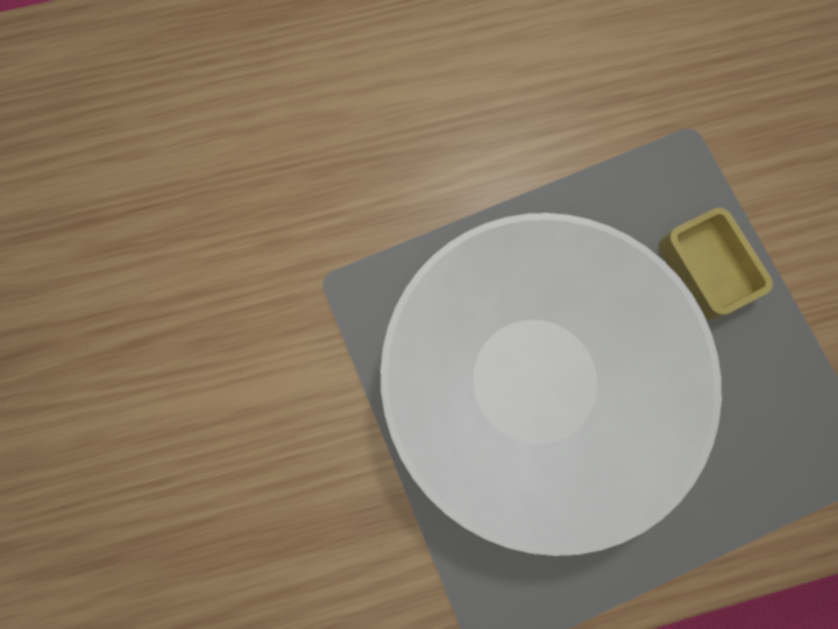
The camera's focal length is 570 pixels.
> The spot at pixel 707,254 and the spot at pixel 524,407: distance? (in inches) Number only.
7.6
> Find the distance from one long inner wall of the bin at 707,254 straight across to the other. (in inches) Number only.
1.7
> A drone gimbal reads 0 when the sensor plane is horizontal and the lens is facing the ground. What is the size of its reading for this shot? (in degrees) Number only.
11
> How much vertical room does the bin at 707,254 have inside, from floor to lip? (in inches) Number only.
0.7
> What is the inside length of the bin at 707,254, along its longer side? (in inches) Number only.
2.6
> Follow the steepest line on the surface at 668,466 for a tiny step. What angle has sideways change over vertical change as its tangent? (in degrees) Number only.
50
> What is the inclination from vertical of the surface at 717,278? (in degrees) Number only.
90
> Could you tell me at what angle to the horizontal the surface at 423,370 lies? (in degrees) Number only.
40
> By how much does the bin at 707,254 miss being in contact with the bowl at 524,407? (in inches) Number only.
1.8
